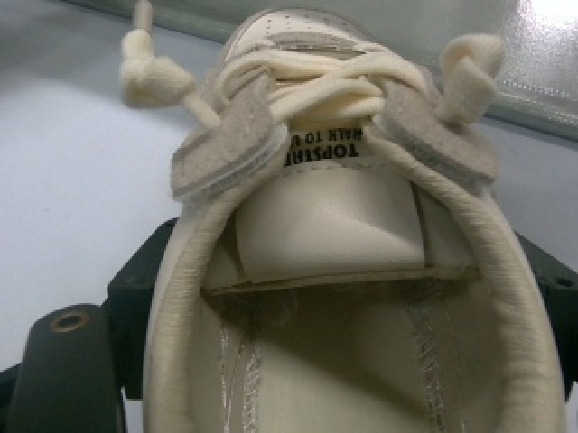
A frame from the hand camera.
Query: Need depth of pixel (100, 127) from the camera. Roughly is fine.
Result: 7 inches.
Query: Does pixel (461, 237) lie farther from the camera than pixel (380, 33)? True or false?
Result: False.
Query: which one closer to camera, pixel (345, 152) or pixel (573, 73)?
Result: Pixel (345, 152).
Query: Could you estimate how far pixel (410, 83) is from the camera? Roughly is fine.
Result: 3 inches.
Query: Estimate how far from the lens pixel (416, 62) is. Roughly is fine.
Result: 8 inches.
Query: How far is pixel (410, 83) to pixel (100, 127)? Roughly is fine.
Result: 6 inches.
